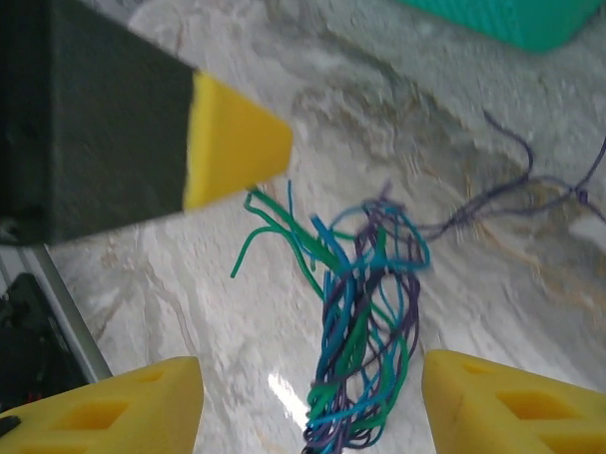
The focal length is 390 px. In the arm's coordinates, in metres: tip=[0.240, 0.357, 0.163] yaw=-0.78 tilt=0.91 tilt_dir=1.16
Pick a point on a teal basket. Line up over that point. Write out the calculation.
Teal basket: pixel (535, 18)
Going straight down, the gripper lands at: (424, 374)
Gap right in the image ≈ 0.089 m
Gap up in the image ≈ 0.169 m
Image right, in the arm's axes = (cos(yaw), sin(yaw)) = (cos(-0.78), sin(-0.78)) = (0.711, -0.703)
Image up, in the arm's axes = (-sin(yaw), cos(yaw)) = (0.703, 0.711)
Move = gap right × image right + gap up × image up = 0.089 × (0.711, -0.703) + 0.169 × (0.703, 0.711) = (0.182, 0.058) m
Target = tip + move = (0.240, 0.357) + (0.182, 0.058) = (0.422, 0.415) m
Distance to move = √(0.182² + 0.058²) = 0.191 m
Lined up to begin with (within 0.02 m)? 0.191 ≥ 0.02, so no
